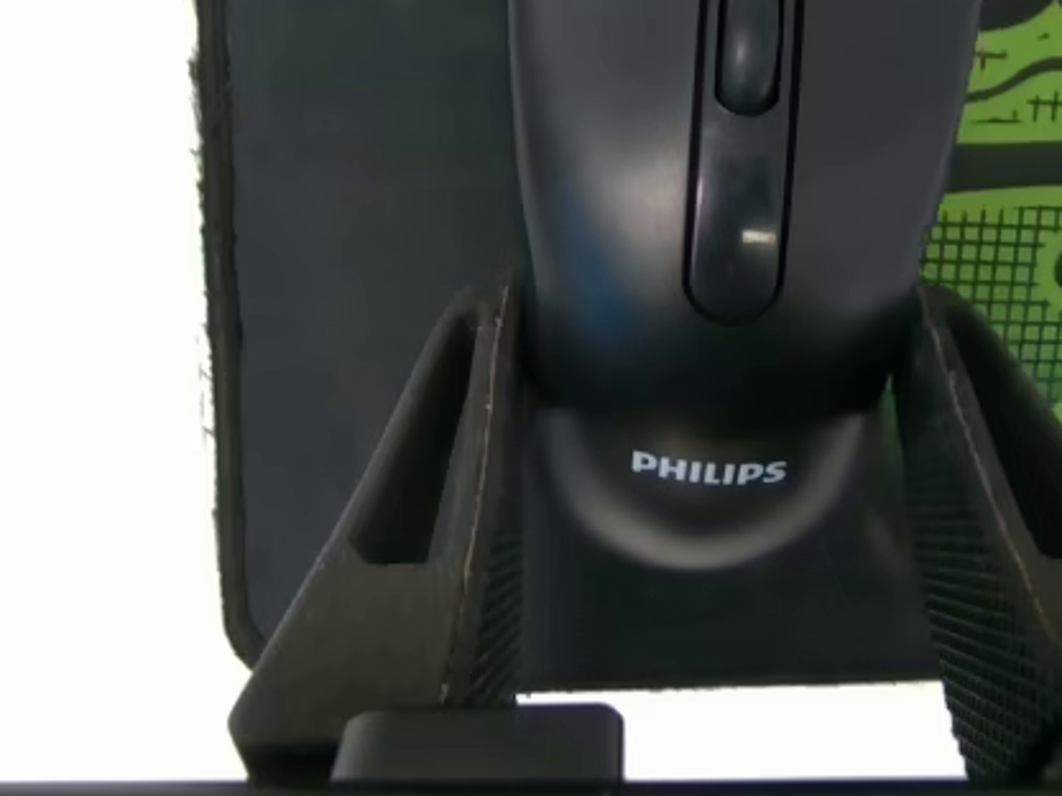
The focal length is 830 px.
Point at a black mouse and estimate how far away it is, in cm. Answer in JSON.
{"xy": [741, 31], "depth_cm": 8.9}
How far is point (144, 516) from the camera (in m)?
0.145
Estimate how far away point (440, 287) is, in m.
0.141
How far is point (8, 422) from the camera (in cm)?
13.9
